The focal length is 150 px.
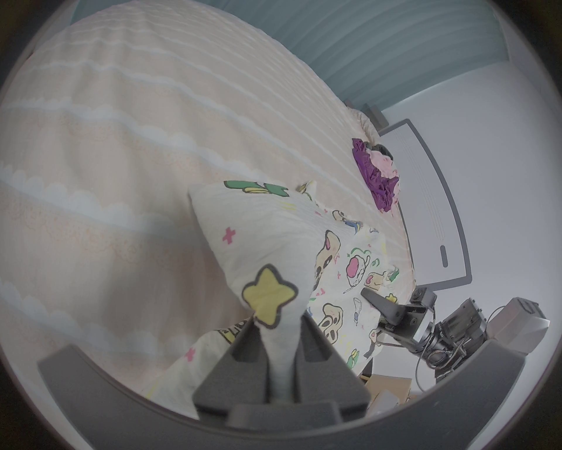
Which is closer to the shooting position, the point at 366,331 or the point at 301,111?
the point at 366,331

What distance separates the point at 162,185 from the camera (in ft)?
0.300

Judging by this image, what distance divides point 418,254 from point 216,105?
53.25 inches

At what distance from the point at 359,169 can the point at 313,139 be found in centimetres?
27.5

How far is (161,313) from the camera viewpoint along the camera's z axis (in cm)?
7.1

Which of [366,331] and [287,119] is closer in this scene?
[366,331]

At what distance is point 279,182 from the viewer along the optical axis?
0.586ft

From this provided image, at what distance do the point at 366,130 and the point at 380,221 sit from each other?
893 millimetres

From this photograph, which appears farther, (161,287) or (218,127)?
(218,127)

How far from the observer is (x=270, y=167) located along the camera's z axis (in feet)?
0.568

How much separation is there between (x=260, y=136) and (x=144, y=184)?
0.473 feet

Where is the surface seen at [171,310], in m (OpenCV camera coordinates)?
(-0.069, 0.054, 0.075)

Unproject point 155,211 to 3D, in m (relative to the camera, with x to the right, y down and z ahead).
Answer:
(-0.085, -0.009, 0.085)

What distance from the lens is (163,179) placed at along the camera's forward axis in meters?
0.092

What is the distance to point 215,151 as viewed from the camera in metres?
0.128

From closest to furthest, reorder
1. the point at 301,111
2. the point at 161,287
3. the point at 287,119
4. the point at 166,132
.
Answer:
the point at 161,287 → the point at 166,132 → the point at 287,119 → the point at 301,111

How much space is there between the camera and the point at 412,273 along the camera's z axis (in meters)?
0.851

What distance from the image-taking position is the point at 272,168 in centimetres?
17.5

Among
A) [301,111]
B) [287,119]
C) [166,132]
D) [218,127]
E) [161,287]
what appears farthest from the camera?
[301,111]

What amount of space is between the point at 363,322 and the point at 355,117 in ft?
4.613

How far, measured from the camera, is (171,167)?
0.098 metres

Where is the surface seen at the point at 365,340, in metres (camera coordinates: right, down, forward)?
(0.114, 0.154, 0.156)
